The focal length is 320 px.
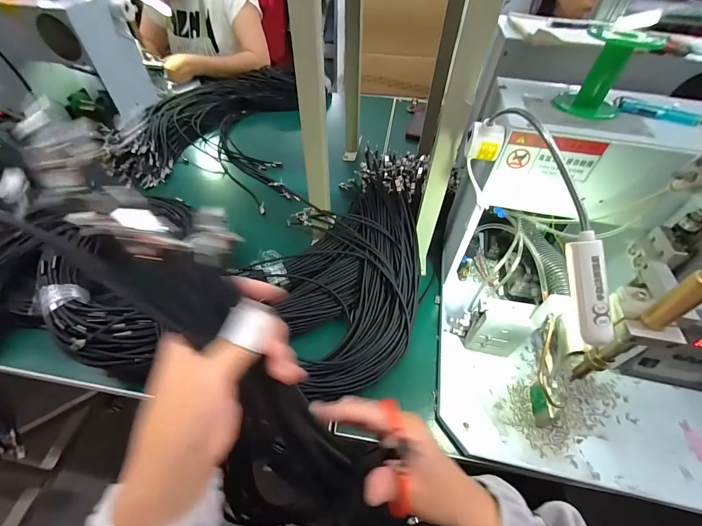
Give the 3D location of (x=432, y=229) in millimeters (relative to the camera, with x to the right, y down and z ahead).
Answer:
(137, -56, 535)

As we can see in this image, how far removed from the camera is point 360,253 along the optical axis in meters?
0.516

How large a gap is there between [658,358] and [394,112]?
0.823m

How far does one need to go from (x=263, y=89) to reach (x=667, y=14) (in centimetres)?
94.8

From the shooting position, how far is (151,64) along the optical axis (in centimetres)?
91.8

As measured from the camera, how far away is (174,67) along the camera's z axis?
3.093ft

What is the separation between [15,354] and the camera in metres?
0.462

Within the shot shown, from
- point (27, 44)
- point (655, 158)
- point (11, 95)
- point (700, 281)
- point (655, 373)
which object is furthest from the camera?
point (11, 95)

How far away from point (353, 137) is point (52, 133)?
2.642 feet

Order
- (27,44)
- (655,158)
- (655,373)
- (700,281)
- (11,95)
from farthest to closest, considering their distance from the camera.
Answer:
(11,95) > (27,44) > (655,373) > (655,158) > (700,281)

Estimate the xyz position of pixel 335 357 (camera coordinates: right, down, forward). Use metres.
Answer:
(-0.020, 0.126, 0.428)

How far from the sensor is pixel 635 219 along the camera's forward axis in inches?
12.79

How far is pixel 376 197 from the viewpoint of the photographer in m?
0.600

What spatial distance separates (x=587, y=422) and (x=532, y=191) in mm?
294

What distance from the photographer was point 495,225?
0.451 metres

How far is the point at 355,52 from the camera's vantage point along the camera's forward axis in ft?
2.111

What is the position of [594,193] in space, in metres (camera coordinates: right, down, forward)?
(0.282, -0.081, 0.370)

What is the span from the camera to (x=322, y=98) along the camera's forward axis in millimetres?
421

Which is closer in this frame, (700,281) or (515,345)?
(700,281)

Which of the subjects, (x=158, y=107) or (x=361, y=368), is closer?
(x=361, y=368)

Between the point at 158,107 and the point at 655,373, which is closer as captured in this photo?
the point at 655,373

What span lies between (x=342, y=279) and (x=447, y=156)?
234 millimetres

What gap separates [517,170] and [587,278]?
168mm
